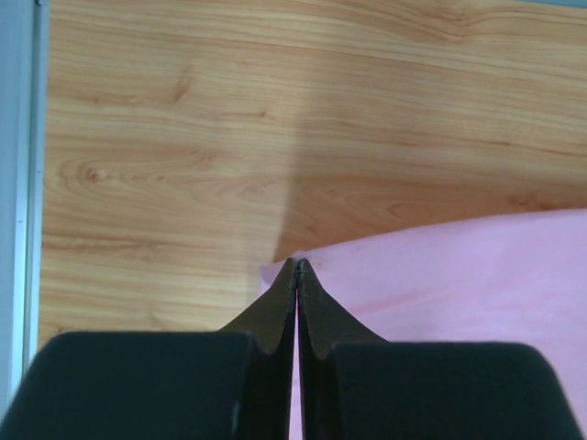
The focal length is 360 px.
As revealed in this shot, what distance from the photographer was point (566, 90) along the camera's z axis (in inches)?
9.52

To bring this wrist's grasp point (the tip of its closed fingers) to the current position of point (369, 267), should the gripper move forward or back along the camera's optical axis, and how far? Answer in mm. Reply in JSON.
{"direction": "forward", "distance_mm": 111}

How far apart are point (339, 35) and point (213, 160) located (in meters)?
0.123

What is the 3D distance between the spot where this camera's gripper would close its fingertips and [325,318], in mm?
62

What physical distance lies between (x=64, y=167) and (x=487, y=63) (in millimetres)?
309

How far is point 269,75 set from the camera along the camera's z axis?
24.8cm

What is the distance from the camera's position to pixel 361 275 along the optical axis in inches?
10.27

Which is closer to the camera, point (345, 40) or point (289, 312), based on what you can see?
point (289, 312)

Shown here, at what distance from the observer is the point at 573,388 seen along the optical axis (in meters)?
0.264

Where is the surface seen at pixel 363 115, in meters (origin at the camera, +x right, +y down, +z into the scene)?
(0.044, -0.074, 0.248)

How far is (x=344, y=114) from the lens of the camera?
24.9 centimetres

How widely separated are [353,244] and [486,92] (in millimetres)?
139

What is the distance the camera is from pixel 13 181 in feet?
0.887

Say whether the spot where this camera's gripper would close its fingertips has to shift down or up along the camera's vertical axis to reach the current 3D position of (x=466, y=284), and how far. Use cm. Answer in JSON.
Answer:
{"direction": "down", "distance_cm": 2.5}

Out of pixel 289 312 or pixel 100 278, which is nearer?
pixel 289 312

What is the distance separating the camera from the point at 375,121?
0.815 feet

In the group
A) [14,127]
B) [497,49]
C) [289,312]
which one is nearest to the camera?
[289,312]

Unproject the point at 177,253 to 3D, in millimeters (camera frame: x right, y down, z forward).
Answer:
(-90, 23, 264)

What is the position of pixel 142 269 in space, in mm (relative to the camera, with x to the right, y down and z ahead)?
(-117, 35, 266)

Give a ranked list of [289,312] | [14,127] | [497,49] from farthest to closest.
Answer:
1. [14,127]
2. [497,49]
3. [289,312]

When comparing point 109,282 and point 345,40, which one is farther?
point 109,282

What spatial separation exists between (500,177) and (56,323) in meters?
0.348

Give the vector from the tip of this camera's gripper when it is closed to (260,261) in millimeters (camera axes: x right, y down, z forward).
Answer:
(-27, 8, 113)

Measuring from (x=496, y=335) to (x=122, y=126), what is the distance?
0.316m

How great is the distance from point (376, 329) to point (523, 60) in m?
0.213

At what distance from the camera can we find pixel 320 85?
24.7 centimetres

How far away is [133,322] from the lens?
271 millimetres
